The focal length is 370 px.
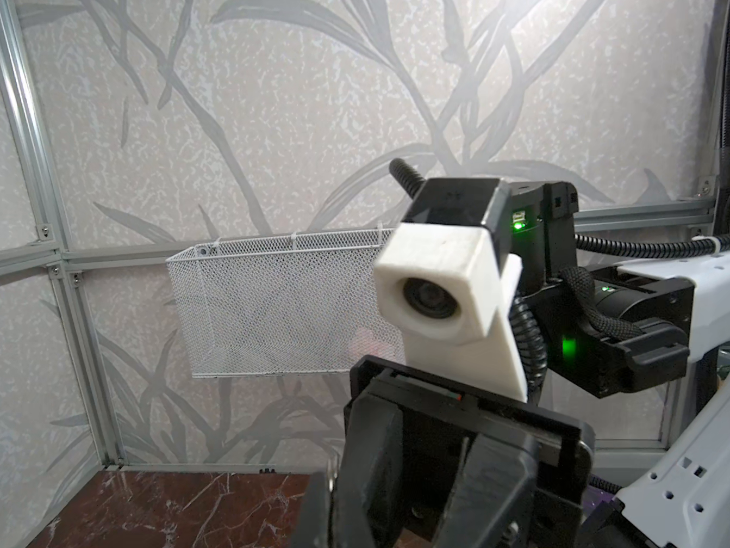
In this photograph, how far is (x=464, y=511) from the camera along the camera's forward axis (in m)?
0.118

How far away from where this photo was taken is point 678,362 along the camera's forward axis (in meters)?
0.220

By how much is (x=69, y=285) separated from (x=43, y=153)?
0.210 meters

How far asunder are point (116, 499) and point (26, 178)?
0.516m

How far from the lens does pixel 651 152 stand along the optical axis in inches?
22.20

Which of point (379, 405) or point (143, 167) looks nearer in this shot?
point (379, 405)

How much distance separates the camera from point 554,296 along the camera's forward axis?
22.4 cm

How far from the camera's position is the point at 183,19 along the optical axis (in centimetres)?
53.8

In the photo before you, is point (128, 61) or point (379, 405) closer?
point (379, 405)

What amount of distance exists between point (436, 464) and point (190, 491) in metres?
0.592

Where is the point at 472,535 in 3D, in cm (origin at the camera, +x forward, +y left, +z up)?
(11.3, -3.2, -7.5)

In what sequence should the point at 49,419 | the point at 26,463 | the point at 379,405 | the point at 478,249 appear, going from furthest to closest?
the point at 49,419 → the point at 26,463 → the point at 379,405 → the point at 478,249

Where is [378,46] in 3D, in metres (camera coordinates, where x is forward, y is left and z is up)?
(0.542, -0.017, 0.307)

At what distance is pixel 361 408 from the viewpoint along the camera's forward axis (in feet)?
0.505

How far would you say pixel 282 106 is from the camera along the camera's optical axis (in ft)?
1.842

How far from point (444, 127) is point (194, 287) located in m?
0.447

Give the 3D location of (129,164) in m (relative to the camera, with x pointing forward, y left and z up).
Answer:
(0.582, 0.396, 0.171)

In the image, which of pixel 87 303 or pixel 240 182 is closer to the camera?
pixel 240 182

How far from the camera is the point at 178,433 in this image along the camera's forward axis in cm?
69.1

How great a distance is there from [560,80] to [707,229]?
285 millimetres

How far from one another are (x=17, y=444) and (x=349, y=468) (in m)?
0.688

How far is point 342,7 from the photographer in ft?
1.748

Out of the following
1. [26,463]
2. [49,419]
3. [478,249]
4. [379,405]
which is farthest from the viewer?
[49,419]
